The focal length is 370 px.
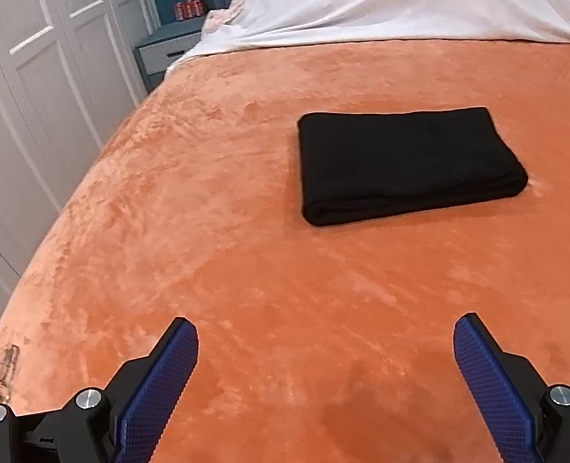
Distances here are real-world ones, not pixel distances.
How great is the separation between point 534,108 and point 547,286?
45.9 cm

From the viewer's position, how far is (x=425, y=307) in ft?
1.166

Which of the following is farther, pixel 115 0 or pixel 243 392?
pixel 115 0

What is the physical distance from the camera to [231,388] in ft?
1.097

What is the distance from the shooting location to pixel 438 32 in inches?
36.26

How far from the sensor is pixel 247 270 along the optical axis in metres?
0.444

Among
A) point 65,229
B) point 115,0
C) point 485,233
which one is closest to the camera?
point 485,233

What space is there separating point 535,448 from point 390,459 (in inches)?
9.81

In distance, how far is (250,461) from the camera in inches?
11.00

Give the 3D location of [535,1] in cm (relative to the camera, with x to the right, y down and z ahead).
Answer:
(79.9, -76.6, 82.6)

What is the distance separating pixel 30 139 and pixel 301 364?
4.125 ft

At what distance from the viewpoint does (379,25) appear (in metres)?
0.974

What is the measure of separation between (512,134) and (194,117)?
65.1 centimetres

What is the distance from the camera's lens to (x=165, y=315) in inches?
16.55

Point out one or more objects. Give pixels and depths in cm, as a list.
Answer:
- pants (408, 166): 45.5 cm

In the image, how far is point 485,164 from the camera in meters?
0.426

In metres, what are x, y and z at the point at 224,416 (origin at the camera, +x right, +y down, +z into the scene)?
(-0.061, 0.173, 0.315)

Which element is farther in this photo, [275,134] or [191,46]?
[191,46]
